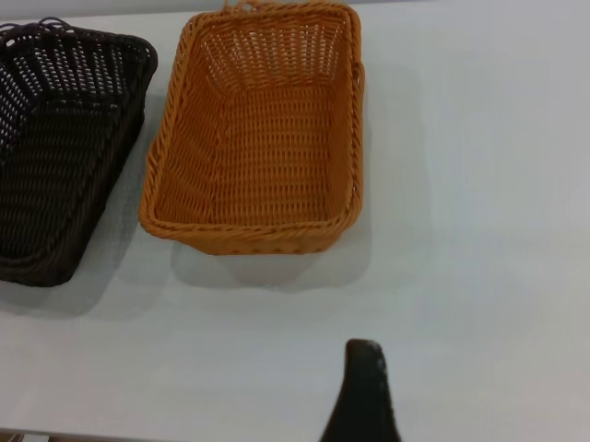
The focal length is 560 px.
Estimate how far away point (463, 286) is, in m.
0.50
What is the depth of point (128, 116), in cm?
57.4
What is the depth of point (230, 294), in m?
0.52
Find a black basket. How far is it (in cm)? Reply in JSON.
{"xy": [65, 139], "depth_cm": 64.4}
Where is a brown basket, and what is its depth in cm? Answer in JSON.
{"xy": [258, 128], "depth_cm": 61.7}
